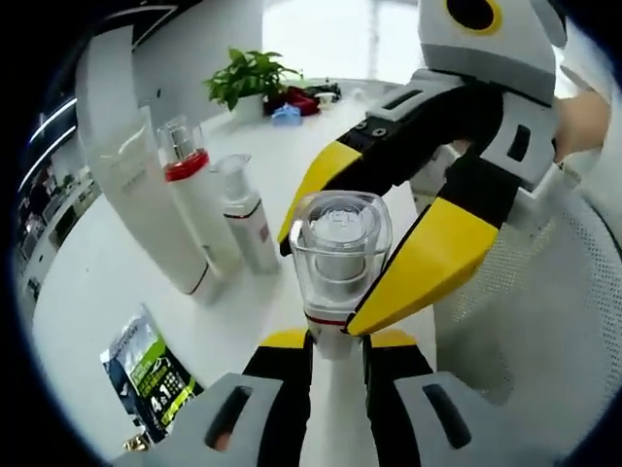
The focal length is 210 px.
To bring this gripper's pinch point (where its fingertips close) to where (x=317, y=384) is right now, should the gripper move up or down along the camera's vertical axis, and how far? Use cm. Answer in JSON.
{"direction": "down", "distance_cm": 6.3}

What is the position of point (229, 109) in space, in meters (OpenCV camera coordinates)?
(-0.397, -0.513, 0.619)

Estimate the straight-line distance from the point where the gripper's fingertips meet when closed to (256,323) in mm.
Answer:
84

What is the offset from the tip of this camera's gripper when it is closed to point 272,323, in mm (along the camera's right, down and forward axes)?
(-50, 25, 46)

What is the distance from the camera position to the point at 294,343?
0.283 ft

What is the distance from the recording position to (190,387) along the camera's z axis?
11.4 cm

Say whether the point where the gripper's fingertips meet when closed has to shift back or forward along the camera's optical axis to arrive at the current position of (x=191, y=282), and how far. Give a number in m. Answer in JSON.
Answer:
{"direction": "forward", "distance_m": 0.025}

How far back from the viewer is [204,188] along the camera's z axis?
0.475 feet

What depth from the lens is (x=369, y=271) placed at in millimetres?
62

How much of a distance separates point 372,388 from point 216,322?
166mm

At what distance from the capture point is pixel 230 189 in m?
0.13

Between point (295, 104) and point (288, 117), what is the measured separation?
0.451 feet

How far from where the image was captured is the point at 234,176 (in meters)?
0.13

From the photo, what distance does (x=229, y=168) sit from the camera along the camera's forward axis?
0.13 metres

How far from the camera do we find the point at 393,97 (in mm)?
84

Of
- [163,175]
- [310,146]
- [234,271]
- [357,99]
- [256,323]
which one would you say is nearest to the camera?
[163,175]

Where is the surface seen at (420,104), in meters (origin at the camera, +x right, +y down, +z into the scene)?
(0.041, -0.062, 0.073)

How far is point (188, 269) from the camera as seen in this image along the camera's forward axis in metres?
0.14

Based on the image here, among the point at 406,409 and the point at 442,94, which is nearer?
the point at 406,409

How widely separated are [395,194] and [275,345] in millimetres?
293

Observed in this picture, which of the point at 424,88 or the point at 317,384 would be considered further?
the point at 317,384

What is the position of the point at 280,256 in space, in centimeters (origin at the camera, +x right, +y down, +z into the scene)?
(-5.7, 1.9, 22.7)

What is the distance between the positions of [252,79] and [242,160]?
727 mm

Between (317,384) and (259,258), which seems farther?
(259,258)

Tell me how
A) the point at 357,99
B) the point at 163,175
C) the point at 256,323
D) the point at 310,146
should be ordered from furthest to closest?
the point at 357,99, the point at 310,146, the point at 256,323, the point at 163,175

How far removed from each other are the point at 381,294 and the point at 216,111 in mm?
2726

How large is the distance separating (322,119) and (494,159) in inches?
31.44
